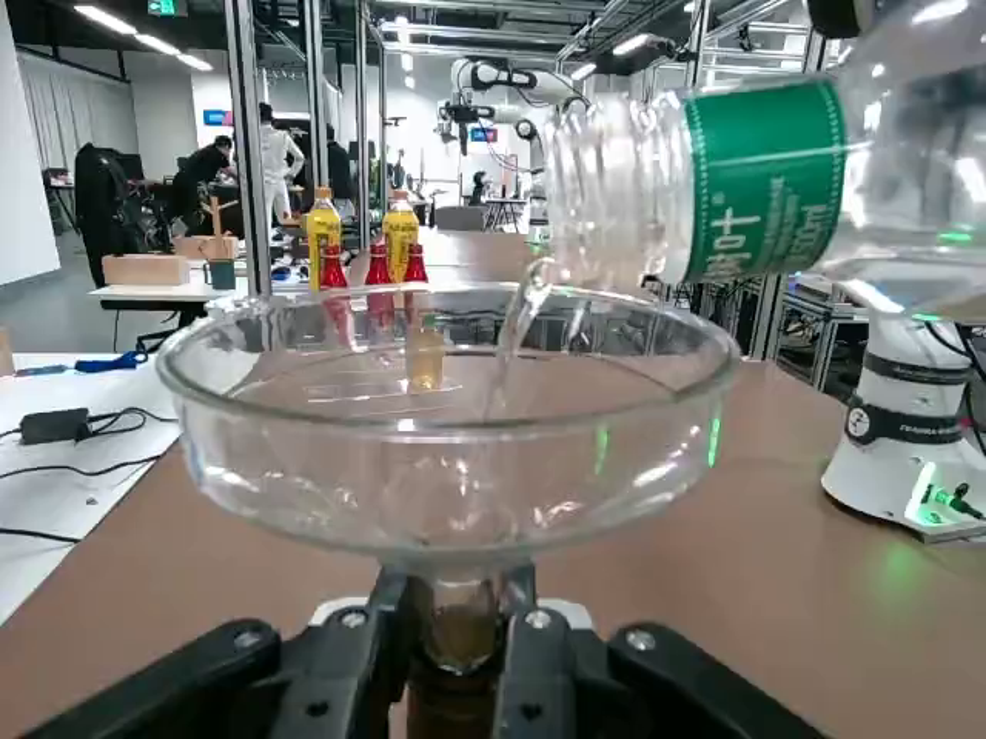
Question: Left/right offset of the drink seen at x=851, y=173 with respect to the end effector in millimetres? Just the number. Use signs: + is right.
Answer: 106

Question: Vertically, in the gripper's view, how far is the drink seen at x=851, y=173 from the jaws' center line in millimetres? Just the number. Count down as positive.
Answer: -106

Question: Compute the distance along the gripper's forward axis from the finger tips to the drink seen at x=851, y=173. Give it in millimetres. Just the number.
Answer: 23

